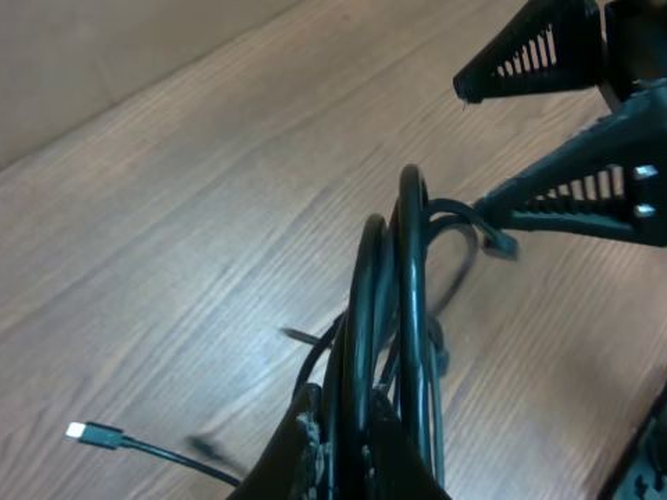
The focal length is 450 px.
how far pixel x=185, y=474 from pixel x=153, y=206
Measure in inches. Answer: Best guess: 11.7 inches.
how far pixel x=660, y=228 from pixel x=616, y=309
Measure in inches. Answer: Best guess: 19.4 inches.
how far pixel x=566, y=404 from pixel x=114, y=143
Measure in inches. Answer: Best guess: 25.2 inches.
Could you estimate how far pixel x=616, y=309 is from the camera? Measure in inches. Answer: Roughly 23.3 inches from the viewpoint.
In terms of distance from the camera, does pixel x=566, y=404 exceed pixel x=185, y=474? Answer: yep
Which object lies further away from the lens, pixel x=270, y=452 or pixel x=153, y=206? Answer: My answer is pixel x=153, y=206.
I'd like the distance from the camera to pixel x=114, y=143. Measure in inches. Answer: That's 22.3 inches.
